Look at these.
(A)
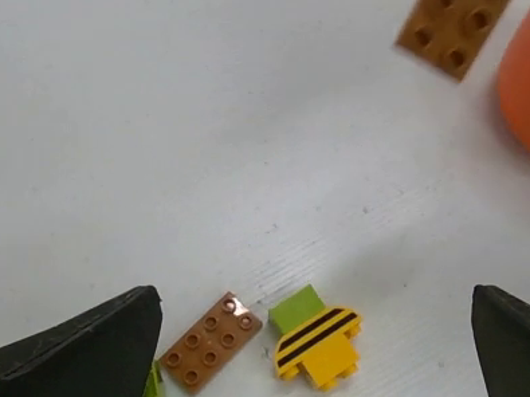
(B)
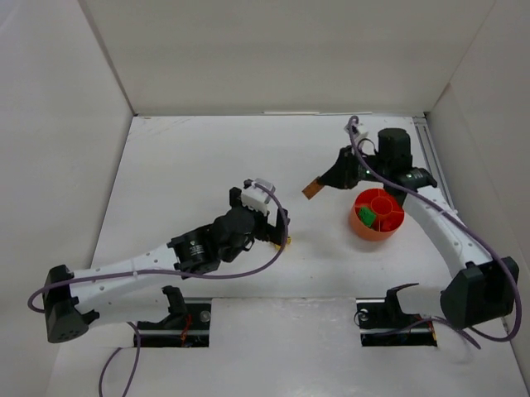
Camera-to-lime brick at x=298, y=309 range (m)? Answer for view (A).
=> That's 0.327 m.
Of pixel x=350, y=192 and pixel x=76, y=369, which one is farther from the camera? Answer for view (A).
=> Pixel x=350, y=192 is further.
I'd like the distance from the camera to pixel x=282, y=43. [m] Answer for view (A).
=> Roughly 0.451 m from the viewpoint.
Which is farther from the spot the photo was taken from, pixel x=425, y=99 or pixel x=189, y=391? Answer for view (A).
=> Pixel x=425, y=99 lies farther out.
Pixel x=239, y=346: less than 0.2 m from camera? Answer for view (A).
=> no
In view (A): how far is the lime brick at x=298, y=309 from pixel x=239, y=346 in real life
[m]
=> Estimated: 0.047 m.
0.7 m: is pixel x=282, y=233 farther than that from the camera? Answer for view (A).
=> no
